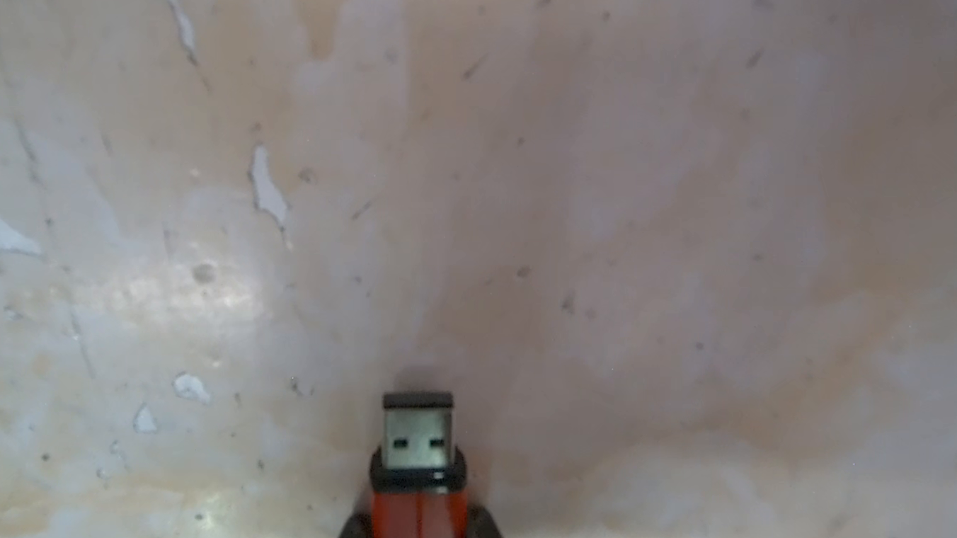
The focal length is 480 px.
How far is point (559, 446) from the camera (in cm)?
9.2
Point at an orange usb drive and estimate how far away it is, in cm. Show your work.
Location: (416, 460)
Edge pixels: (372, 513), (465, 510)
Size in pixels = √((465 − 372)² + (513 − 510)²) = 93 px
True size ≈ 1.7 cm
Depth = focal length × true size / size in pixels = 480 × 1.7 / 93 = 8.8 cm
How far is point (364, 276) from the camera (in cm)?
7.8
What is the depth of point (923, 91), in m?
0.069
